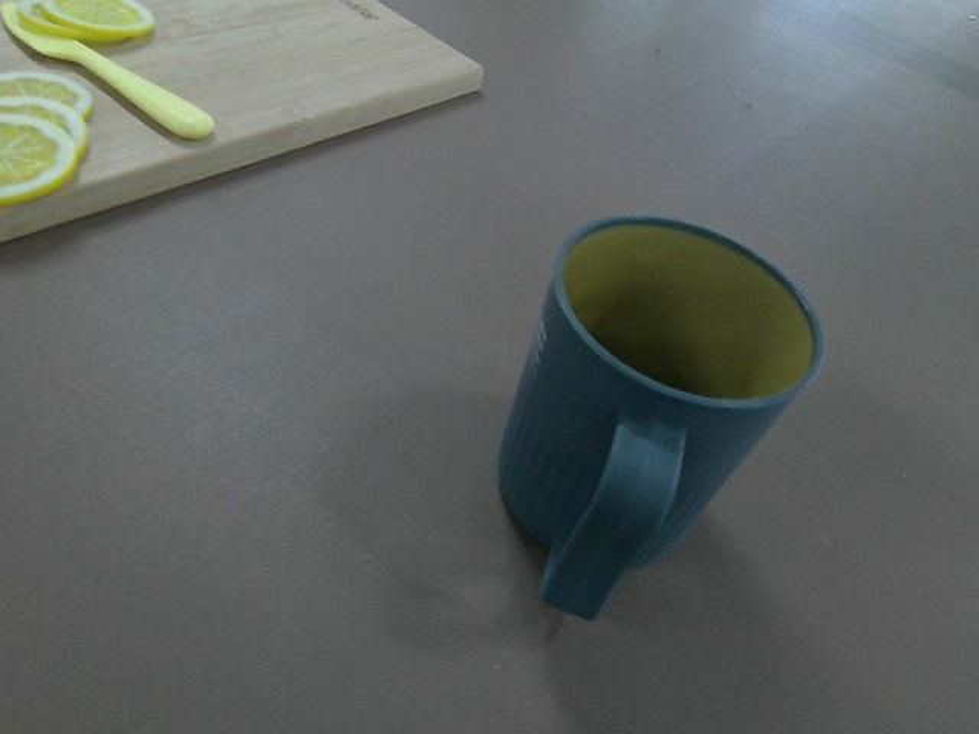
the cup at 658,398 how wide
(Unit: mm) 73 millimetres
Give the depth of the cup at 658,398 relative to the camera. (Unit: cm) 18.0 centimetres
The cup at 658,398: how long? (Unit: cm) 12.1 centimetres
